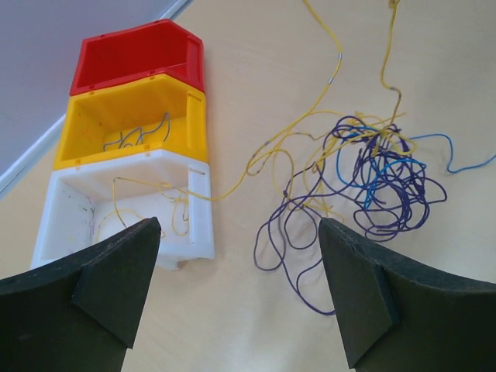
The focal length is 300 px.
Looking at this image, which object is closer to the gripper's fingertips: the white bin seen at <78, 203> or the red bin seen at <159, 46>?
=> white bin
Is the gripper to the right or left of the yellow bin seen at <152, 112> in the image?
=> right
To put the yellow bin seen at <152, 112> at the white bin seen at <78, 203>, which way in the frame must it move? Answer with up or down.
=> down
